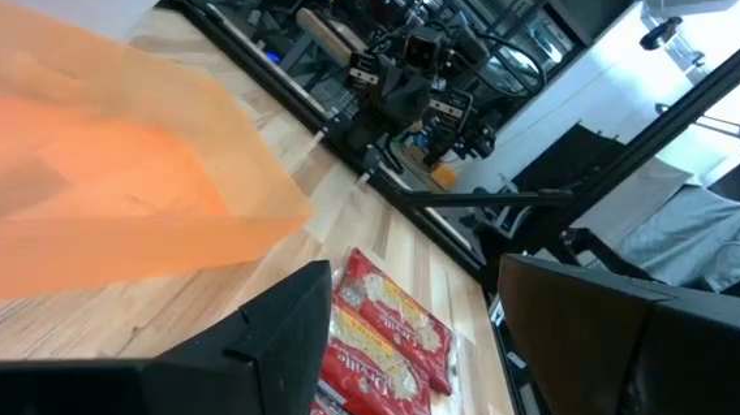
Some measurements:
Q1. Is the target, the tray at (98,187), left or right of where the fingers are?
A1. left

Q2. In this picture, how far from the camera is the tray at (98,187) in centimeters? Round it. Spell it out.
A2. thirty-three centimetres

